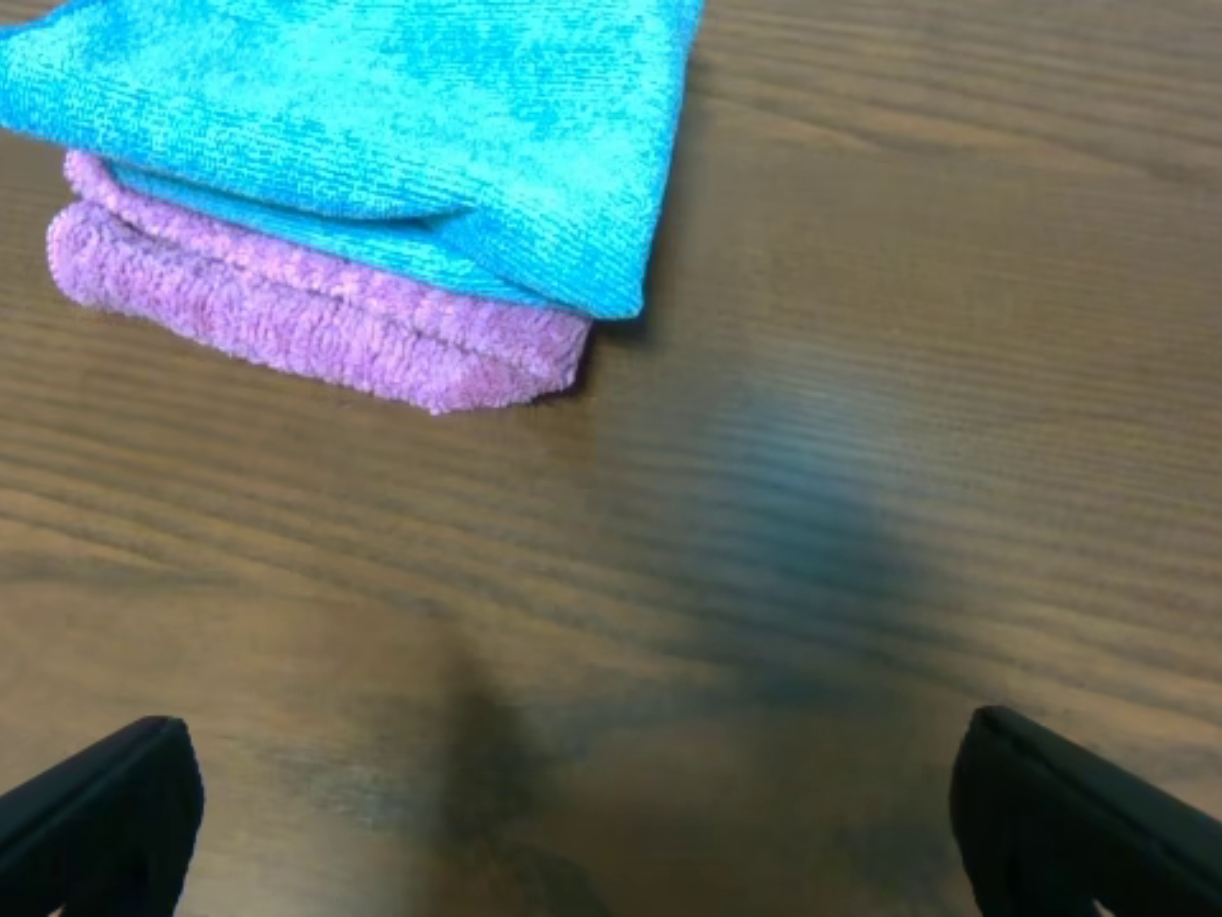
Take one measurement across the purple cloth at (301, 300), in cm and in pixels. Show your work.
True span: about 14.7 cm
Endpoints: (54, 220), (565, 387)
Span in pixels = sqrt((565 - 54)^2 + (387 - 220)^2) = 538 px
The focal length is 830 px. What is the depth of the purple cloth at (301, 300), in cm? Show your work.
Distance from the camera = focal length * true span / span in pixels = 830 * 14.7 / 538 = 22.7 cm
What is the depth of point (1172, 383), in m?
0.223
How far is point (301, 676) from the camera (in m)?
0.188
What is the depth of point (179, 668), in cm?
18.9
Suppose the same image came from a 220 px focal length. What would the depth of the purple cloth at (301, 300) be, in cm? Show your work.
Distance from the camera = focal length * true span / span in pixels = 220 * 14.7 / 538 = 6.0 cm
